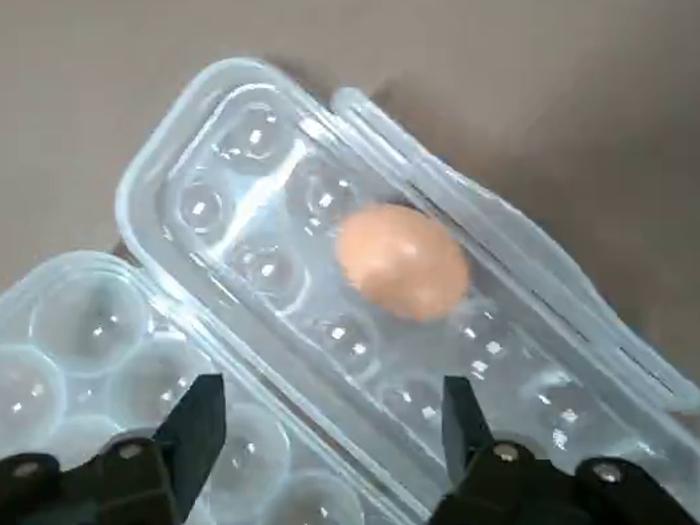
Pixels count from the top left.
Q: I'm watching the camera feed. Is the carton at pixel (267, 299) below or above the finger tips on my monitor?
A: above
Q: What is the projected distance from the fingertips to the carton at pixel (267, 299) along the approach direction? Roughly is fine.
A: 4 inches
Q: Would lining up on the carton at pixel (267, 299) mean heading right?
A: no
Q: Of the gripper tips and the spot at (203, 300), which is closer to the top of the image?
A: the spot at (203, 300)
